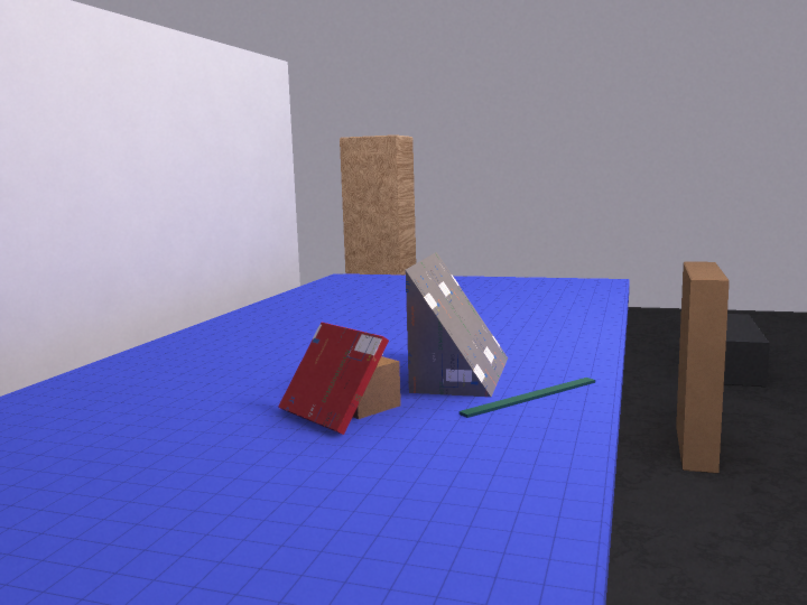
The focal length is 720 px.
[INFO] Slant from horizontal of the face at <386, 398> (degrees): 90
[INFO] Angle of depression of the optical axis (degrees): 11
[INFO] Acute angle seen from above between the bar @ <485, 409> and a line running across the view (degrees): 34
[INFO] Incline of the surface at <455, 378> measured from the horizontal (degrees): 90
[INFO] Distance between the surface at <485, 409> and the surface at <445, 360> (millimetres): 68
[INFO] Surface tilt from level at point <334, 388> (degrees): 53
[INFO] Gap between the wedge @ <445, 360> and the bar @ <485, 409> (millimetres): 18
